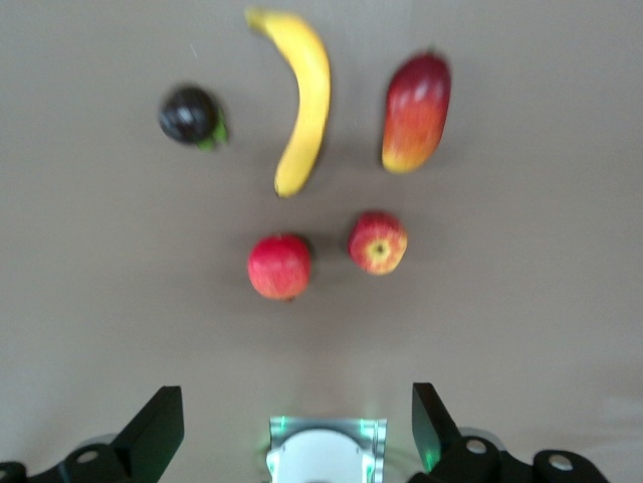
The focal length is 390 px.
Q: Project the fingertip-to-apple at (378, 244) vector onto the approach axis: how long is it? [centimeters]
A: About 27.9 centimeters, forward only.
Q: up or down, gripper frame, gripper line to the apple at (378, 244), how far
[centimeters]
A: It's 4.0 centimeters up.
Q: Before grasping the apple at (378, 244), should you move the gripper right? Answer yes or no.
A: yes
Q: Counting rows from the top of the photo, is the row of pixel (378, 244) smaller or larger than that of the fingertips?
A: The row number is smaller for pixel (378, 244).
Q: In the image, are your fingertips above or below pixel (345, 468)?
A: The fingertips appear above pixel (345, 468) in the image.
